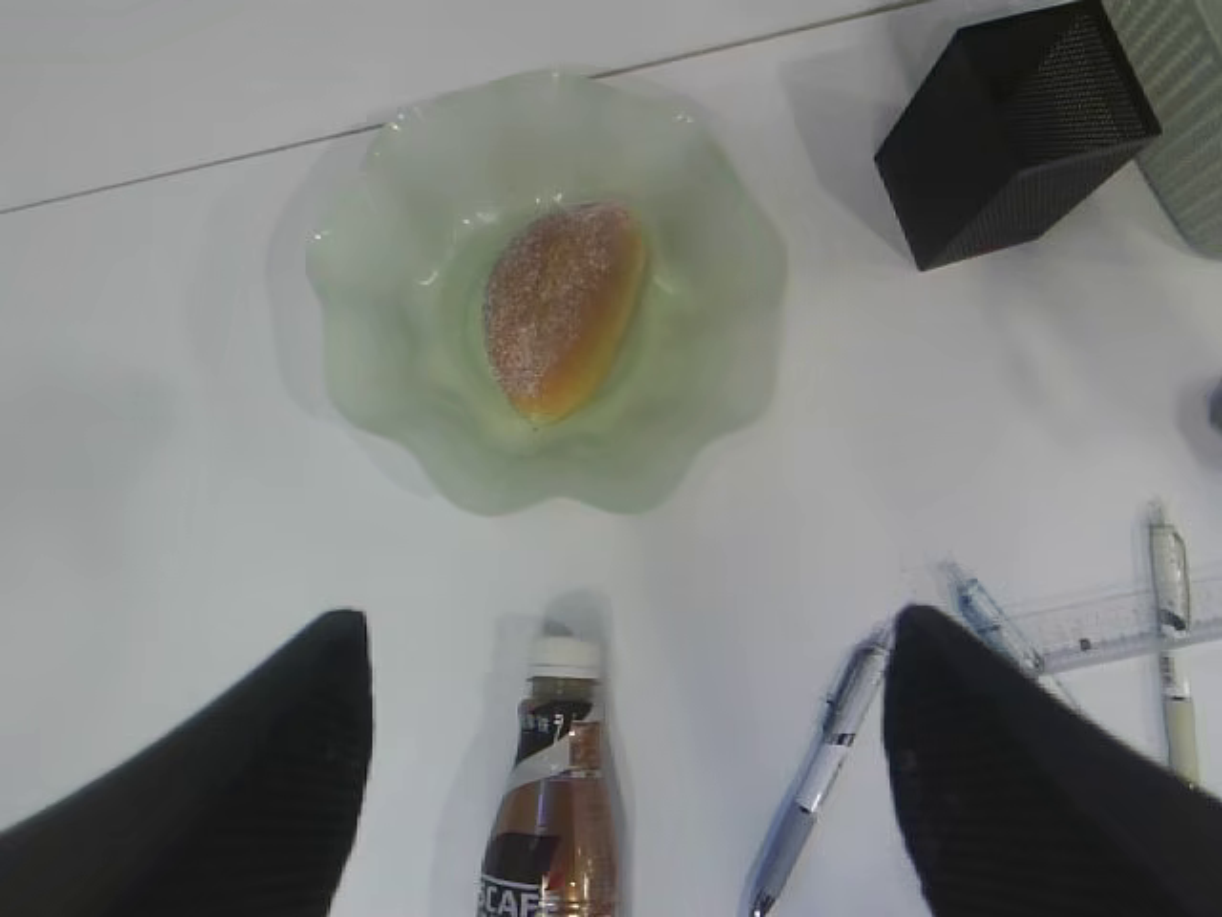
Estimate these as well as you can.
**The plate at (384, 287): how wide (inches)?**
approx. 8.4 inches

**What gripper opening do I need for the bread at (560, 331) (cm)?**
approx. 6.8 centimeters

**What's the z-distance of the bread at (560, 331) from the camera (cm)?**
approx. 41.5 centimeters

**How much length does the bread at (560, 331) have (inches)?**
approx. 4.1 inches

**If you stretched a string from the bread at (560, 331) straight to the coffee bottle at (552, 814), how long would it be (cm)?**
approx. 20.1 centimeters

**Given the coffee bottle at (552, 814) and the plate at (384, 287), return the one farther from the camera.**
the plate

